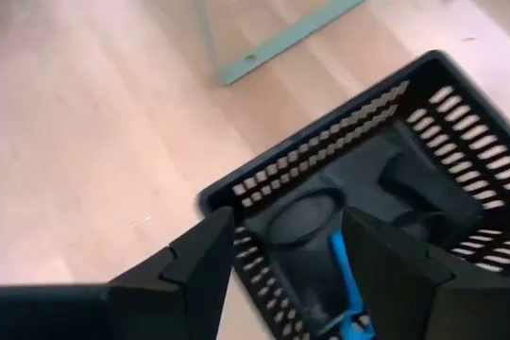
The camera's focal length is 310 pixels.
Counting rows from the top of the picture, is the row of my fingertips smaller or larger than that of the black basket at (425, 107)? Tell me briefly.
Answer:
The row number is larger for the fingertips.
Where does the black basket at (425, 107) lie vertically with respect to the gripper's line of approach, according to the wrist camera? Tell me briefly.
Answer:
Move 25 millimetres up.
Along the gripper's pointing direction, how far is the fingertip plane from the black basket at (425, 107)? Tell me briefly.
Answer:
94 millimetres ahead.
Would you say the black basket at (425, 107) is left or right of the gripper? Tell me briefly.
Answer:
From what I can see, right.
